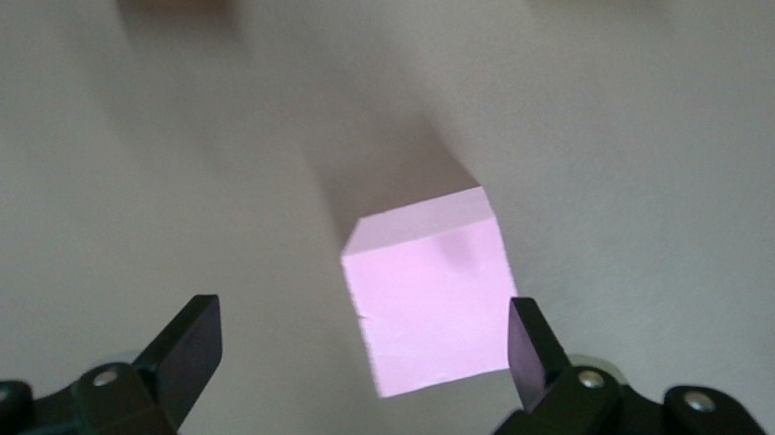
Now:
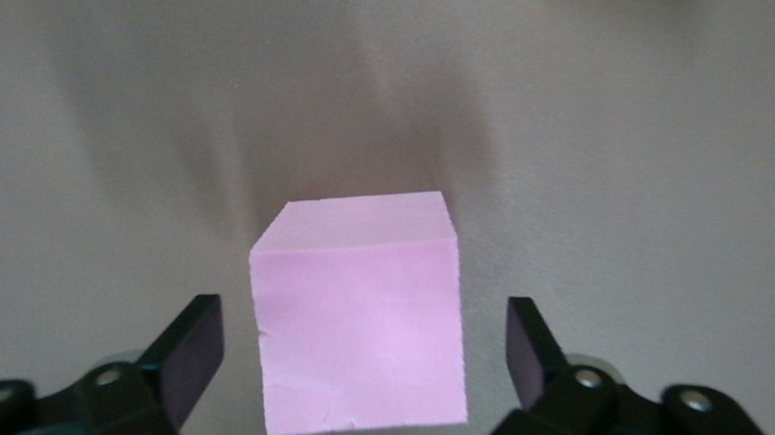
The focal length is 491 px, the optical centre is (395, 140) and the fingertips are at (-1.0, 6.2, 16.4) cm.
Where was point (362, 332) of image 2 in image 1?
[439, 299]
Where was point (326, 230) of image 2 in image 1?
[395, 229]
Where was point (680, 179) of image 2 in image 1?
[686, 137]
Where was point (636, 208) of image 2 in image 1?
[652, 169]
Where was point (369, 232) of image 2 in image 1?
[428, 225]
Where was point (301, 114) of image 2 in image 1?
[356, 146]
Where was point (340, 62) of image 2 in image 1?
[379, 99]
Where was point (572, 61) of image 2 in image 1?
[567, 57]
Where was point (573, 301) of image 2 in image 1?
[614, 258]
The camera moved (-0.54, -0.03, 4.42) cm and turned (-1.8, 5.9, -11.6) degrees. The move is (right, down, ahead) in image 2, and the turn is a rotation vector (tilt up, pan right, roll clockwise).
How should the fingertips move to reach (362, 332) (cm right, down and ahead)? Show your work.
In image 1: (439, 299)
Lens distortion: small
With the camera's turn undone = (439, 299) rotated by (1.8, -5.9, 11.6) degrees = (358, 283)
Disparity in y = 283 - 332 = -49 px
Pixels from centre = 283 - 140 = 143 px
Depth = (focal length · move down - pixels from centre · move ahead) / disparity = (491 · (-0.03) - 143 · 4.42) / (-49) = (-14.73 - 632.06) / (-49) = -646.79 / (-49) = 13.2 cm
Right of the camera = (x - centre x) · depth / focal length = (362 - 395) · 13.2 / 491 = -0.9 cm
Down from the camera = (y - centre y) · depth / focal length = (332 - 140) · 13.2 / 491 = 5.2 cm
From the fingertips = (right, down, depth) - fingertips = (-0.9, 5.2, 13.2) - (-1.0, 6.2, 16.4) = (0.1, -1.0, -3.2) cm
Between the fingers? maybe
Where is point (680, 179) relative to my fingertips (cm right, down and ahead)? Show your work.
In image 1: (686, 137)
Lens distortion: small
With the camera's turn undone = (686, 137) rotated by (1.8, -5.9, 11.6) degrees = (618, 173)
Disparity in x = 618 - 680 = -62 px
Pixels from centre = 618 - 395 = 223 px
Depth = (focal length · move right - pixels from centre · move ahead) / disparity = (491 · (-0.54) - 223 · 4.42) / (-62) = (-265.14 - 985.66) / (-62) = -1250.8 / (-62) = 20.2 cm
Right of the camera ≈ 11.9 cm
Down from the camera ≈ 1.6 cm
From the fingertips = (right, down, depth) - fingertips = (11.9, 1.6, 20.2) - (-1.0, 6.2, 16.4) = (12.9, -4.6, 3.8) cm
Between the fingers? no
